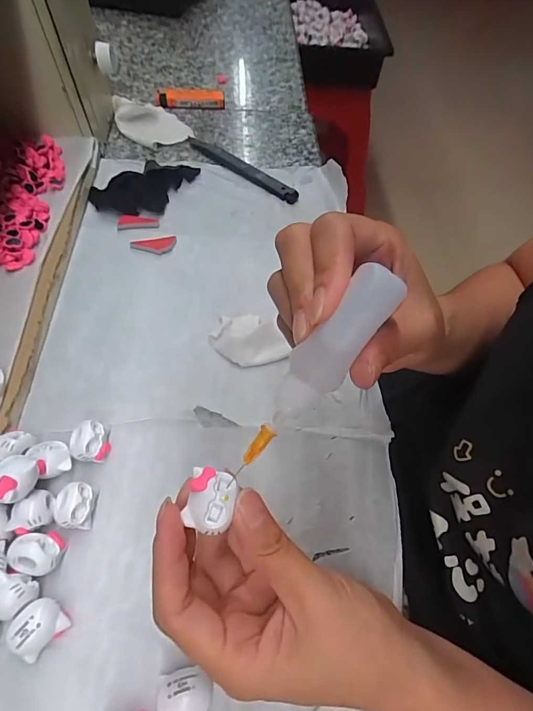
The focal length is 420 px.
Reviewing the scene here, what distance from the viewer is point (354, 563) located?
0.789 ft

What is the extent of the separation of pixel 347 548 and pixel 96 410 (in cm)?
18.6

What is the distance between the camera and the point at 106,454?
27.1 cm

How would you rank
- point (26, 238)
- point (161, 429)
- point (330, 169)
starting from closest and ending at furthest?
1. point (161, 429)
2. point (26, 238)
3. point (330, 169)

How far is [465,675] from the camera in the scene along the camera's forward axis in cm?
18.7

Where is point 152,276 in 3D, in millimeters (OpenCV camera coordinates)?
(-95, -66, 359)

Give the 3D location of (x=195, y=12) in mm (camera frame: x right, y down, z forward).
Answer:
(-110, -534, 677)

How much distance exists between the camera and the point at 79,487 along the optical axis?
0.812 feet

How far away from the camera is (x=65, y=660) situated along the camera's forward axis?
0.215 m

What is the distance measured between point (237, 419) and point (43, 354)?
0.492ft

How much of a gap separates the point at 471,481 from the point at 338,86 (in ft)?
3.838

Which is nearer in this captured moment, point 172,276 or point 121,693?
point 121,693

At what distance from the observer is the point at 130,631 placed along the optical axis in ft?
0.726

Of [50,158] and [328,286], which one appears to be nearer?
[328,286]

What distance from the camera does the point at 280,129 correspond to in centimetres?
50.2

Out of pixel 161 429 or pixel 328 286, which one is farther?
pixel 161 429

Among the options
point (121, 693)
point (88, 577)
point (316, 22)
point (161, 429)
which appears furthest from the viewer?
point (316, 22)

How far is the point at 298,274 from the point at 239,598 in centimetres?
14.3

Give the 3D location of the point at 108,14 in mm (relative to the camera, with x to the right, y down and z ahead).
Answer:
(-227, -491, 632)

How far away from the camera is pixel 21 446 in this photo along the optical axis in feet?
0.833

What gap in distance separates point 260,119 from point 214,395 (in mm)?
381

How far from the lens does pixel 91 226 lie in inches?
15.52

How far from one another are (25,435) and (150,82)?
0.481 metres
